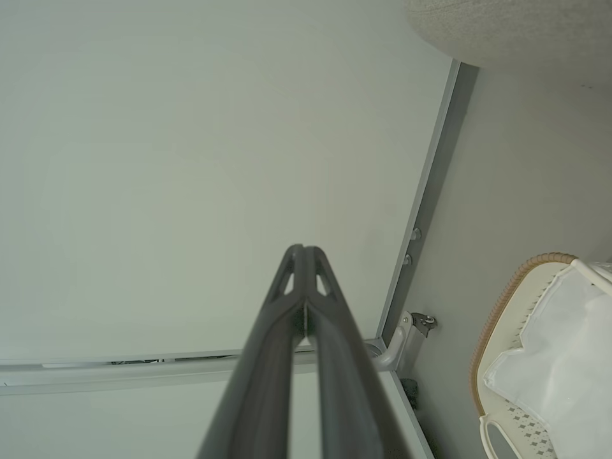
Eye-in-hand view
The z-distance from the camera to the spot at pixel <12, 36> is 19 inches.
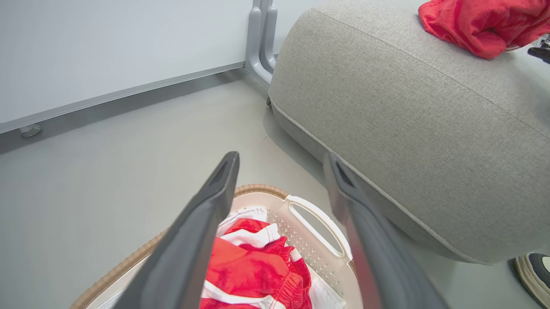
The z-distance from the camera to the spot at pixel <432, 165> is 12 inches.
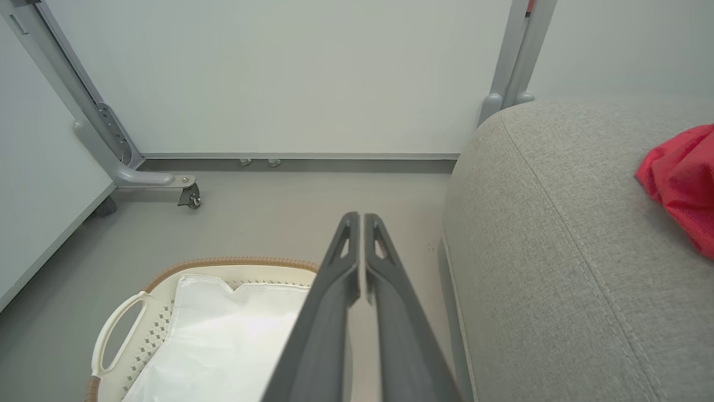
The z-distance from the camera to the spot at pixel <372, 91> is 25 inches.
